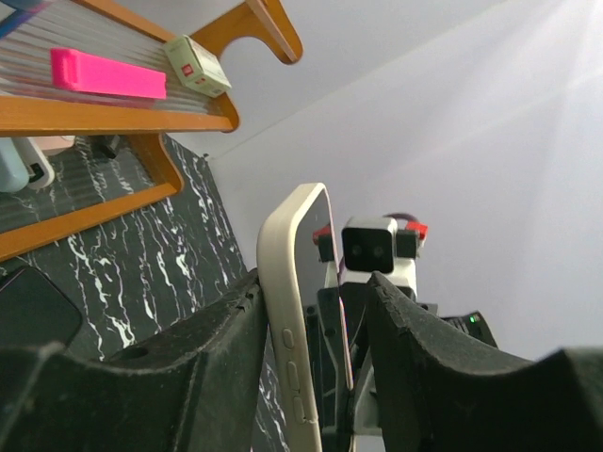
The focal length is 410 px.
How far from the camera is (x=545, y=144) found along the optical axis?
2.430ft

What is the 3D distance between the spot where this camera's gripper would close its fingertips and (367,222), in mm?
182

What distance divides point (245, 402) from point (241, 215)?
0.84m

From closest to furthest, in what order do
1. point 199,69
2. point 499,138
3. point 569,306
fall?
point 199,69 → point 569,306 → point 499,138

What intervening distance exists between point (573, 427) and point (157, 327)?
0.52 m

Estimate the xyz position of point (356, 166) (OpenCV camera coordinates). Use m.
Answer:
(0.119, -0.127, 0.865)

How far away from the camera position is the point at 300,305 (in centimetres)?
12.2

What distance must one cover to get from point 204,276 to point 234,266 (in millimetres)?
131

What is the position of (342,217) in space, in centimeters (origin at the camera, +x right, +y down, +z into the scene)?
(8.7, -1.6, 85.1)

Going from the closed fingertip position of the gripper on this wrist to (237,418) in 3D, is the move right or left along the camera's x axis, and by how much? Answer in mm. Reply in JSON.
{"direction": "left", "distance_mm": 20}

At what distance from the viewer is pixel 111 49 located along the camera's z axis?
14.78 inches

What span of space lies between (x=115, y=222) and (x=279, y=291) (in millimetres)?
463

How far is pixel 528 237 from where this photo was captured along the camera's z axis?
72.3 cm

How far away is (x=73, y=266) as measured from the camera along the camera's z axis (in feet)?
1.40

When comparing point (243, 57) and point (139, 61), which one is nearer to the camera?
point (139, 61)

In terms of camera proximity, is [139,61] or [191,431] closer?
[191,431]

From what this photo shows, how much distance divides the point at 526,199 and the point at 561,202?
5.9 cm

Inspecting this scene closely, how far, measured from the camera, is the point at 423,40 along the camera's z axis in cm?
86.0

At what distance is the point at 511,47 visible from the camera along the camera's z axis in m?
0.80

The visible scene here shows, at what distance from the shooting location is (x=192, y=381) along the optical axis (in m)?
0.06

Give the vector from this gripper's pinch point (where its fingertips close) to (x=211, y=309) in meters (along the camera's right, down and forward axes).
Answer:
(-0.028, 0.002, -0.046)

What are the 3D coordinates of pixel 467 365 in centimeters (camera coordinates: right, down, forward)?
(2.6, 2.2, 6.2)

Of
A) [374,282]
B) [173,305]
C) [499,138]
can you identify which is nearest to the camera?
[374,282]

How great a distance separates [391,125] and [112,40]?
0.60 meters

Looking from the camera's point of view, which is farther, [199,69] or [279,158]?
[279,158]

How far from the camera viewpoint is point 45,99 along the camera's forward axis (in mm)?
254

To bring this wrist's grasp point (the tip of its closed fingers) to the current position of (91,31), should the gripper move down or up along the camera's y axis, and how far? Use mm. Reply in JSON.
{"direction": "up", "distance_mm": 184}
